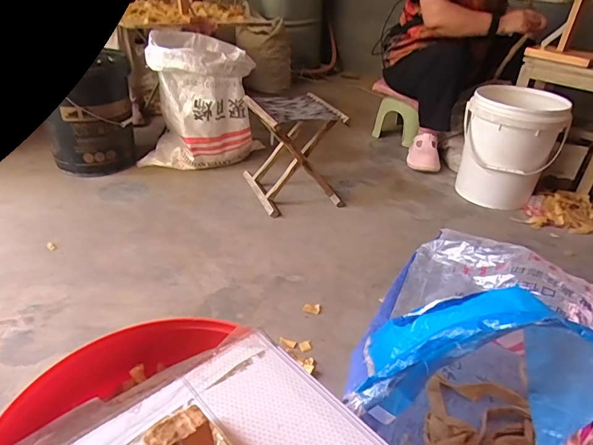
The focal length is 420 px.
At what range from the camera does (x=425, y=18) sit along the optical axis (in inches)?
57.87

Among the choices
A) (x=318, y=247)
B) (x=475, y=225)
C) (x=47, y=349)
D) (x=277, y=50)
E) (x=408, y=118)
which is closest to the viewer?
(x=47, y=349)

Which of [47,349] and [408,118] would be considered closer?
[47,349]

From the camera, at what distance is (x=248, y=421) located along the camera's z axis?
1.195 feet

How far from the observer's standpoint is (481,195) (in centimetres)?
143.4

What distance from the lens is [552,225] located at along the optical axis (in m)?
1.329

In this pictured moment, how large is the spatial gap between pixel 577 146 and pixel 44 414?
161.4cm

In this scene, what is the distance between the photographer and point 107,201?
1.350 metres

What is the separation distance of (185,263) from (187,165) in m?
0.551

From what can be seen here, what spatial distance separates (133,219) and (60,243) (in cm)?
20.7

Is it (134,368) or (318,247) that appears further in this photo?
(318,247)

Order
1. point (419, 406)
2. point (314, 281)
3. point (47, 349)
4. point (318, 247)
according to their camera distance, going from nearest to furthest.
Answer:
point (419, 406) < point (47, 349) < point (314, 281) < point (318, 247)

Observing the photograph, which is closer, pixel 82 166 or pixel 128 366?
pixel 128 366

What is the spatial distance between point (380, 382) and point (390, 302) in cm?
47.0

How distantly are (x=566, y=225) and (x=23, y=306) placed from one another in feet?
5.015

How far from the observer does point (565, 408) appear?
0.515m

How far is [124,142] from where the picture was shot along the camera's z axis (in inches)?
59.36

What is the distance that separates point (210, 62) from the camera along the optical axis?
135.9 centimetres

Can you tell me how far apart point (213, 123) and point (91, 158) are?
43.2 cm

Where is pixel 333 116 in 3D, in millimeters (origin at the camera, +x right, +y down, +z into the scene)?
(109, -313, 1247)

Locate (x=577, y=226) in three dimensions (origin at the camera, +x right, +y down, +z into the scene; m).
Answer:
(0.893, 0.013, 1.339)

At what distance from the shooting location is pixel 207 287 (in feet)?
3.411

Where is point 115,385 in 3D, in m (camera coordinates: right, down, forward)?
(-0.198, 0.178, 0.460)
